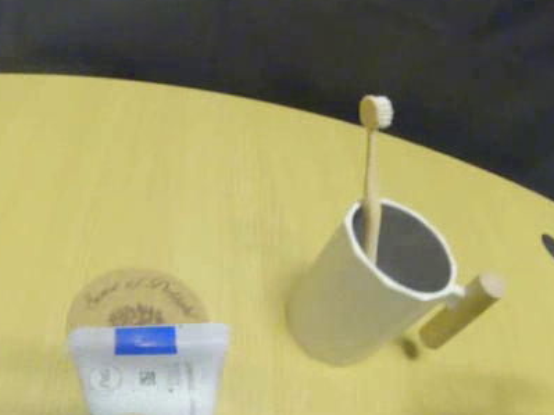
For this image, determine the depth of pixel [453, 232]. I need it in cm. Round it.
Depth: 56 centimetres.
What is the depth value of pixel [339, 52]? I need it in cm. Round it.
69 centimetres.
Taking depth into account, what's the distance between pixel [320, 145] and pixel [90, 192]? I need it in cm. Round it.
About 33 centimetres.
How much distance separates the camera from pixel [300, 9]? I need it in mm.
Somewhere near 643 millimetres.
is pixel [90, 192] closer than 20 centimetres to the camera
No.
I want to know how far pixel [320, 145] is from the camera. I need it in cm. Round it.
The depth is 62 centimetres.
